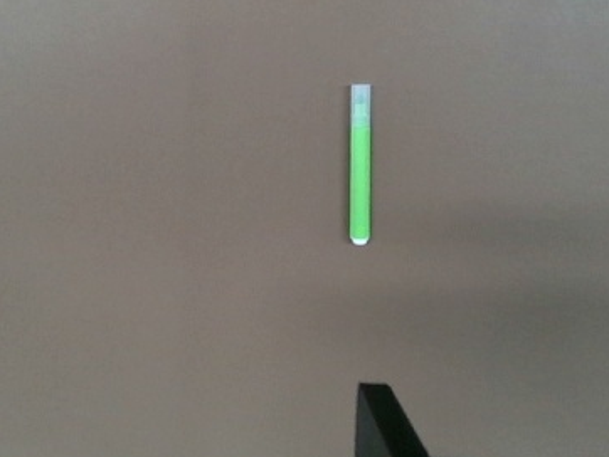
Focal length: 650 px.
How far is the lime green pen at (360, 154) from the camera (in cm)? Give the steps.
Real size: about 13.3 cm
Edges: (360, 84), (360, 244)
Apparent size = 244 - 84 = 160 px
Depth = focal length * real size / apparent size = 650 * 13.3 / 160 = 54.0 cm
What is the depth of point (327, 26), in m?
0.526
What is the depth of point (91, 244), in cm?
56.3
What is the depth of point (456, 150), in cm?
53.6
